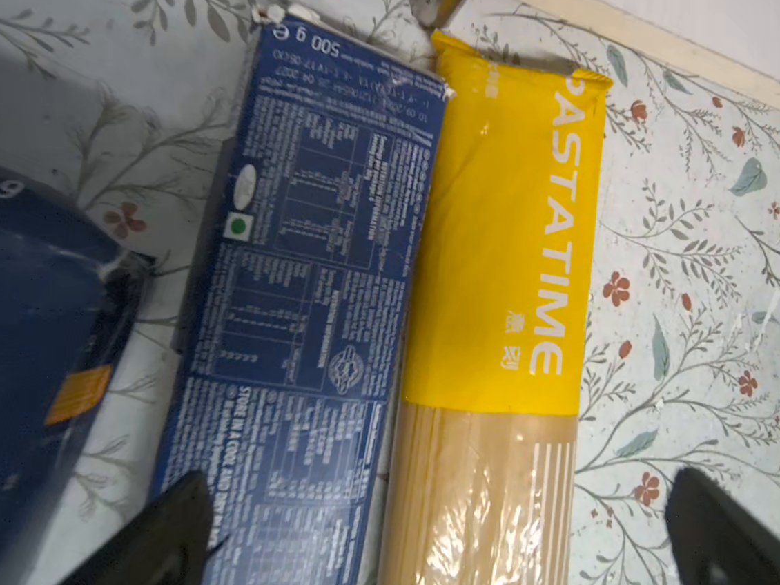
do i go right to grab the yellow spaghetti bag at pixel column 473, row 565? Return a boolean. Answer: true
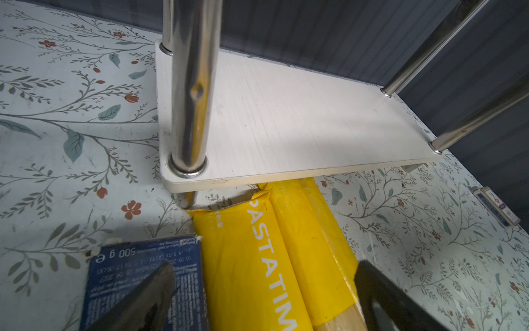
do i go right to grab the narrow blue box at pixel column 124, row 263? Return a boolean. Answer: false
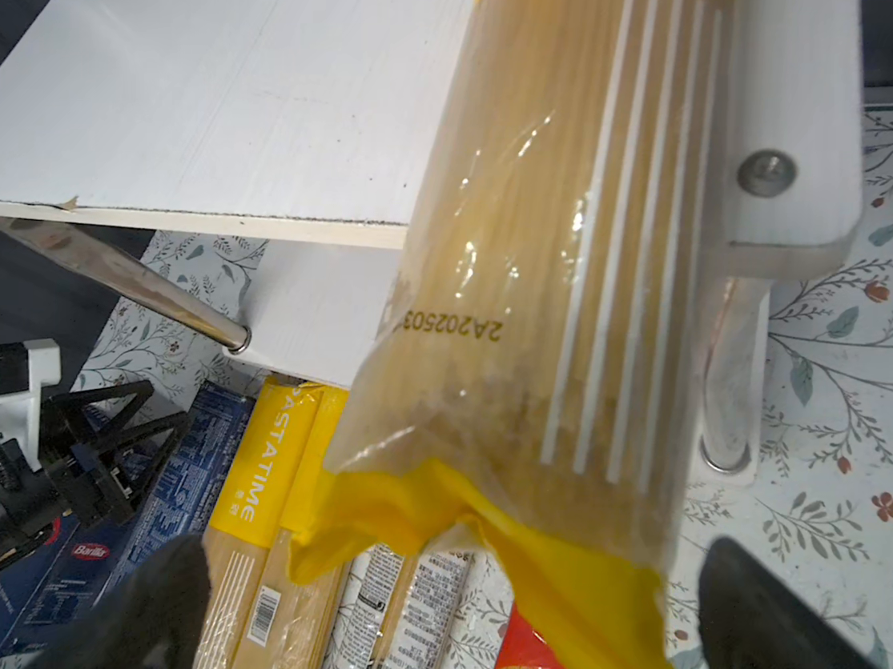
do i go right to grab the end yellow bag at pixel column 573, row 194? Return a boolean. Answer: true
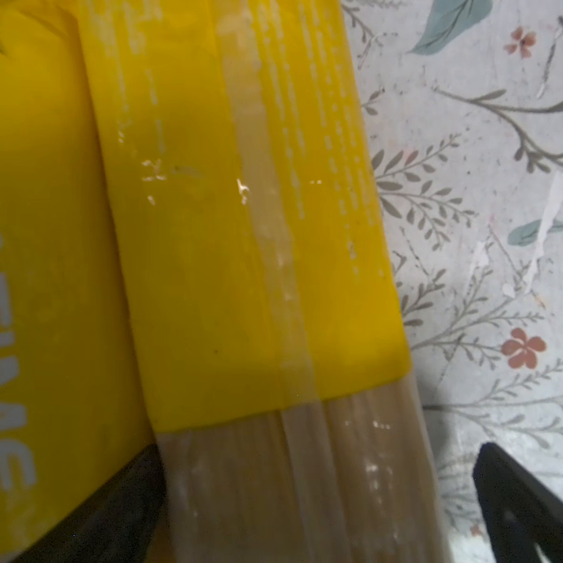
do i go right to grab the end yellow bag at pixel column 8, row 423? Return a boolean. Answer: false
